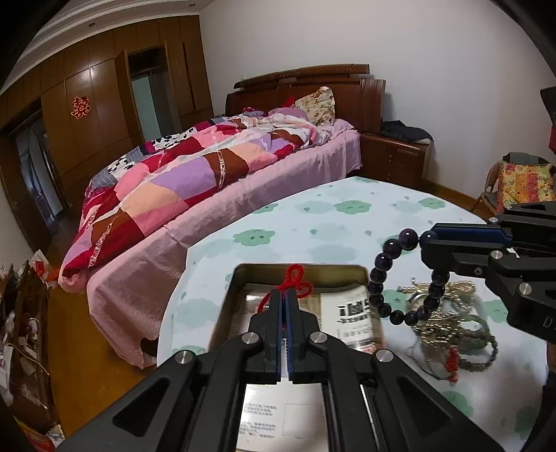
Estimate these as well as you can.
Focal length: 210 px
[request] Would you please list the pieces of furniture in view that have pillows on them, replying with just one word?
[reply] Bed
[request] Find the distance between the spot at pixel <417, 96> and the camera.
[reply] 1185 mm
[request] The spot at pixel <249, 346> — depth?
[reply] 72 mm
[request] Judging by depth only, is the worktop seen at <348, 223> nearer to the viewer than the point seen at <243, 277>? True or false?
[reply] false
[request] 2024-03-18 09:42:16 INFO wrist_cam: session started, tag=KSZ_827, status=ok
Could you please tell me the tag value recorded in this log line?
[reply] KSZ_827
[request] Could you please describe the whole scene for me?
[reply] A black gripper reaches over a pale surface with green spots, near a loop of dark beads, an open brown box and a pile of beaded jewellery. Behind it is a bed with a colourful patchwork quilt and a dark wooden headboard. Tall brown panels stand on the left, and the walls are pale.
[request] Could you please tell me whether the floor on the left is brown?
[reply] Yes, the floor on the left is brown.
